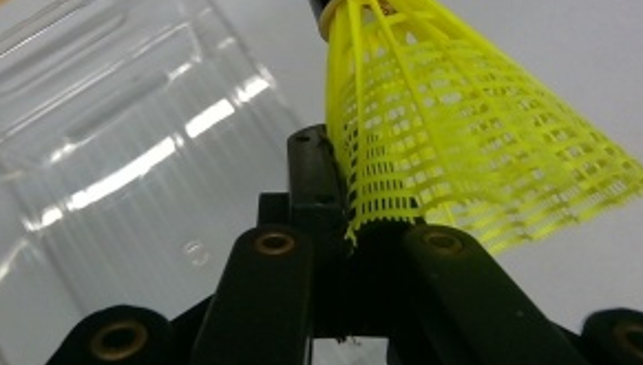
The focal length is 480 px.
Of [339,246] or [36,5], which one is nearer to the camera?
[339,246]

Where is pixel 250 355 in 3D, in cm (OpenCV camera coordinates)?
(-0.8, 1.9, 5.4)

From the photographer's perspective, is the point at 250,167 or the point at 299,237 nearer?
the point at 299,237

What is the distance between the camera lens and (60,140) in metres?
0.28

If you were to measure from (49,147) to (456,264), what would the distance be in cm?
27.5

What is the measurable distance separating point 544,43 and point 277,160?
179 mm

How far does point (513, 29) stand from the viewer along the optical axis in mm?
299

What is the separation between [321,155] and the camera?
101mm

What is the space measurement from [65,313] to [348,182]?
0.24 m

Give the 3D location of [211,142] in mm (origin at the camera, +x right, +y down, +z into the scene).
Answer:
(-66, -24, 281)

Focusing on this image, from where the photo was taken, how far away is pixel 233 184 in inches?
10.98

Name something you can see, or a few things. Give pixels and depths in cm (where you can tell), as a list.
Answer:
- shuttlecock (447, 136)
- tray (16, 94): 27.7 cm

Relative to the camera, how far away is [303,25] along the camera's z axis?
29.2cm

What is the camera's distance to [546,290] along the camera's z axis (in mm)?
282

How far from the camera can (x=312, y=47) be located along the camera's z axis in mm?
291

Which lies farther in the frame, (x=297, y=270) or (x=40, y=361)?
(x=40, y=361)

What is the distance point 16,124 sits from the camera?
27.5 cm

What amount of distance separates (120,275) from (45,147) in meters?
0.09
